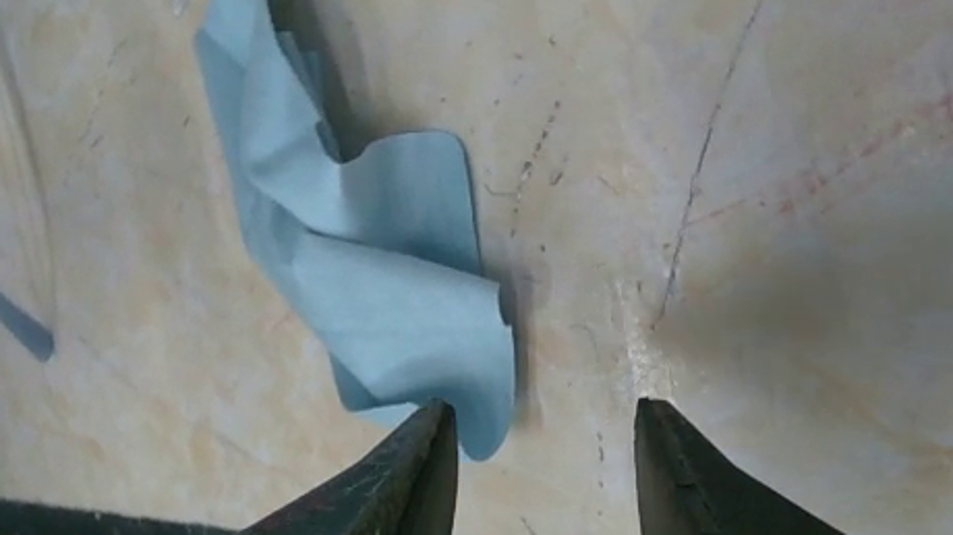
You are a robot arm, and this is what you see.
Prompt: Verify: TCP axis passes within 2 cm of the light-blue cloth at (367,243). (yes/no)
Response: No.

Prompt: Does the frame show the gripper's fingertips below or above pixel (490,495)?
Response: Above.

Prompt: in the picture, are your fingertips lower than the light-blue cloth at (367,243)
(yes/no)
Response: Yes.

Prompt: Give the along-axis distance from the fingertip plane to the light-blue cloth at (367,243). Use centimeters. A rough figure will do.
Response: 5 cm.

